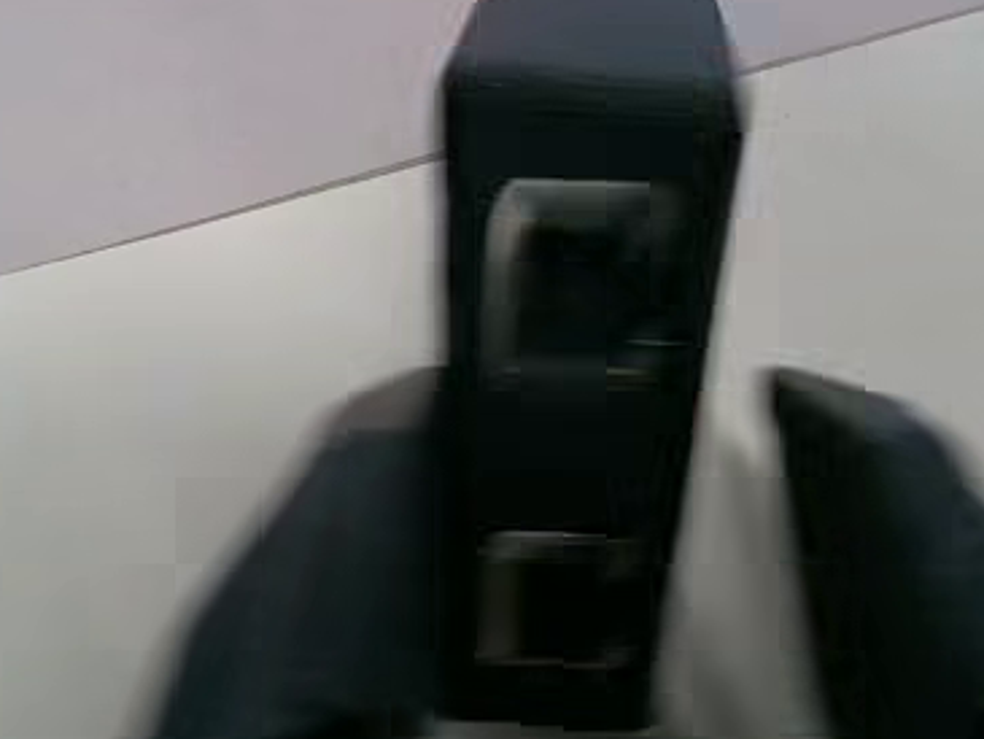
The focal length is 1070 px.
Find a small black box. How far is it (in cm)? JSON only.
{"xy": [589, 84], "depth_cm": 6.8}
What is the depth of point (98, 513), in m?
0.11
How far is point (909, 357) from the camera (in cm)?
13.1
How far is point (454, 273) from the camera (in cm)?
7.2
